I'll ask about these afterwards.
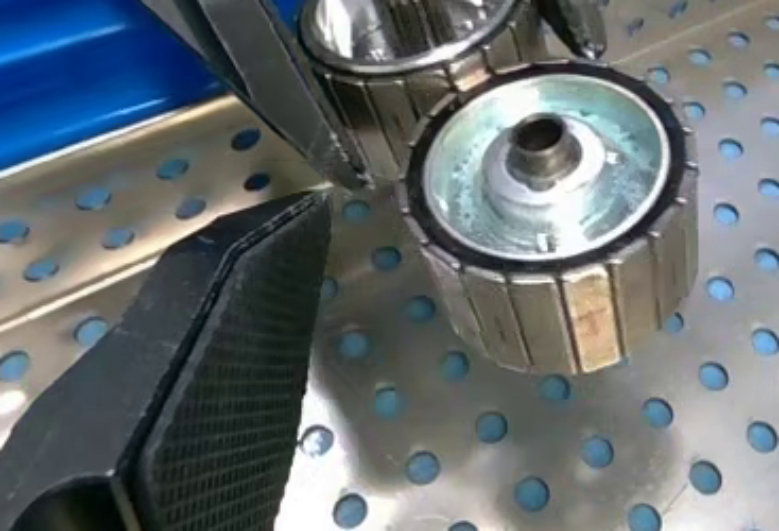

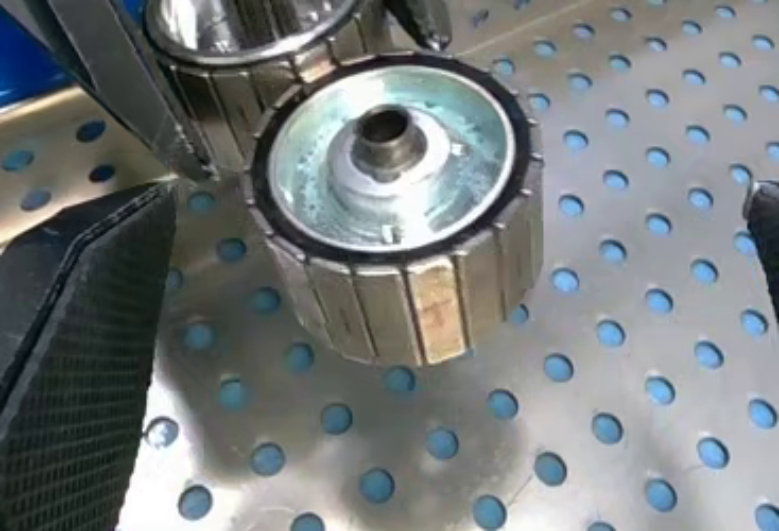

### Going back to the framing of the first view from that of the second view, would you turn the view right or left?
left

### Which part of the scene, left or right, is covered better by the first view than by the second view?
left

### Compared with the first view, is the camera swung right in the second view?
yes

